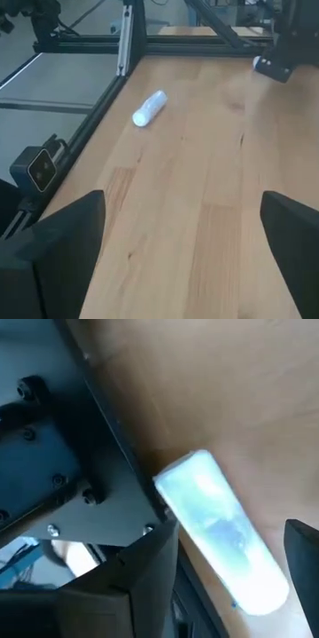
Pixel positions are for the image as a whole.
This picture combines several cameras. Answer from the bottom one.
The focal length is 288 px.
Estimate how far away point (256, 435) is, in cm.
11.0
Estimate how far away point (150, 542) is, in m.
0.084
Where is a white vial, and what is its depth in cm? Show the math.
Position in the image: (221, 530)
Edges: (177, 460), (269, 612)
Span in the image = √((269 − 177)² + (612 − 460)²) = 178 px
Real span ≈ 7.8 cm
Distance from the camera = focal length × real span / span in the image = 288 × 7.8 / 178 = 12.6 cm
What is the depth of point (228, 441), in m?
0.118
